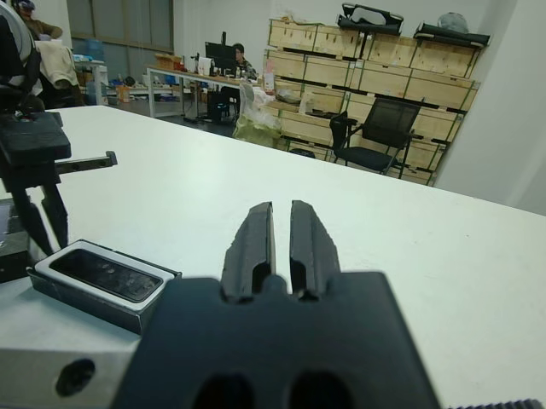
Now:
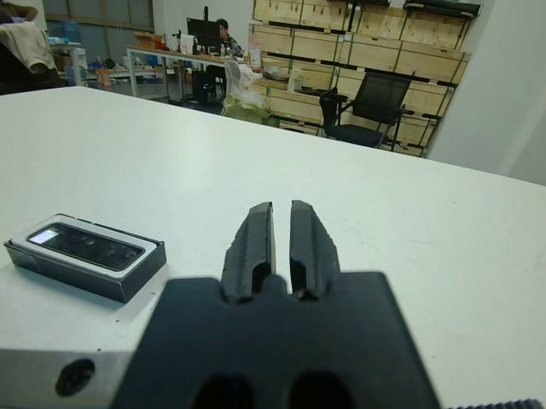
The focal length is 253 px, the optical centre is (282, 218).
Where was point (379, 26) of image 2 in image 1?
[389, 54]
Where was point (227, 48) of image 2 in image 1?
[242, 71]
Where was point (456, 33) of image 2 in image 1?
[466, 62]
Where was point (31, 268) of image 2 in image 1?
[52, 295]
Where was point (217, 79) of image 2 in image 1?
[231, 99]
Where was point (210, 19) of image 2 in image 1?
[227, 43]
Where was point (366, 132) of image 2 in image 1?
[375, 155]
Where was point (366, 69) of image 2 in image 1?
[376, 94]
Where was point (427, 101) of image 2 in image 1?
[437, 127]
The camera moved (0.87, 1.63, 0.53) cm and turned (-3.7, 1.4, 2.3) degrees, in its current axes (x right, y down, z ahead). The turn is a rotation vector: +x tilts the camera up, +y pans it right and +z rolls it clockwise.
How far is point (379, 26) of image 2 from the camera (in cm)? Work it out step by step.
Match in image 1: (389, 54)
Lens distortion: small
Corrected for the turn = (389, 54) rotated by (3.7, -1.4, -2.3) degrees = (379, 27)
Disparity in y = 27 - 26 = 1 px, too small to triangulate
Depth by eye: about 243.9 cm
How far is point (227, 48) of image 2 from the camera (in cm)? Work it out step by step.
Match in image 1: (242, 71)
Lens distortion: small
Corrected for the turn = (242, 71) rotated by (3.7, -1.4, -2.3) degrees = (227, 49)
Disparity in y = 49 - 48 = 1 px, too small to triangulate
Depth by eye: about 340.5 cm
